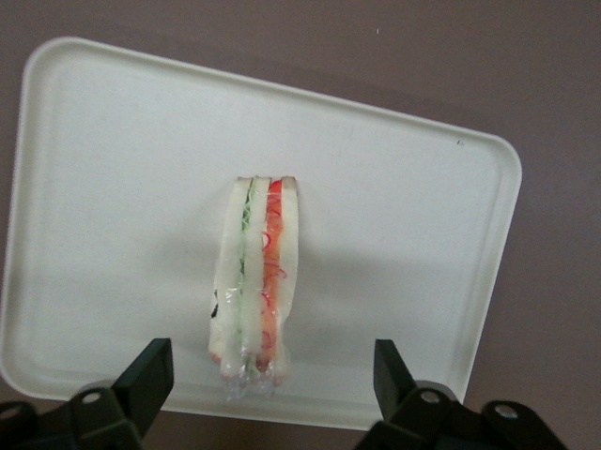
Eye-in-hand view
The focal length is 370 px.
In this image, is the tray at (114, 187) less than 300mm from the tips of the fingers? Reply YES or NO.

YES

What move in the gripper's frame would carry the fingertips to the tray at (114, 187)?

127mm left; 66mm up; 118mm forward

